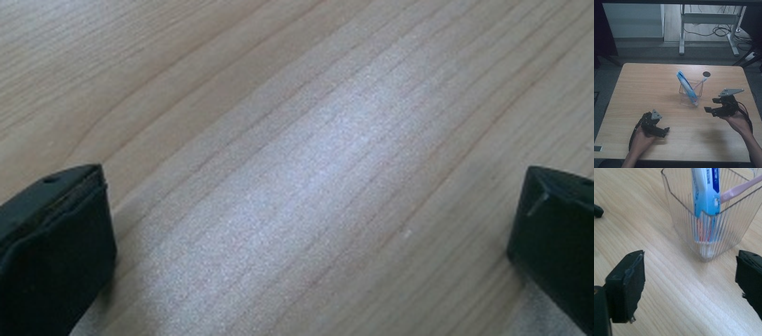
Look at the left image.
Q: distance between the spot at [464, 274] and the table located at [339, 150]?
4.3 cm
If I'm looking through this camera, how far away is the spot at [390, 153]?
11.0 cm
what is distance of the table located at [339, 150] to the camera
11.0 cm
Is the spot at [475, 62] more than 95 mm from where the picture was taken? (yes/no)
yes
